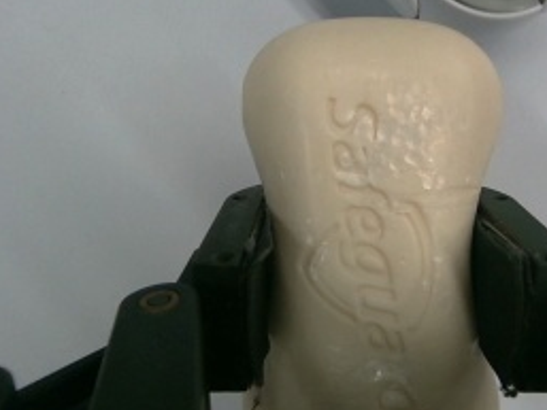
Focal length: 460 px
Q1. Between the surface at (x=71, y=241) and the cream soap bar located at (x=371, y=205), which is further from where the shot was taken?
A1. surface at (x=71, y=241)

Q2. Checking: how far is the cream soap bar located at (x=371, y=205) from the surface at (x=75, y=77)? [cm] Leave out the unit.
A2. 17.4

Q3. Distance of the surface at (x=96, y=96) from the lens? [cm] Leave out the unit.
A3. 20.7

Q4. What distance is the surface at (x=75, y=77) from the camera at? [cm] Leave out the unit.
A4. 20.8

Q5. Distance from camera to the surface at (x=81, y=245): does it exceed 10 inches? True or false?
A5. False.

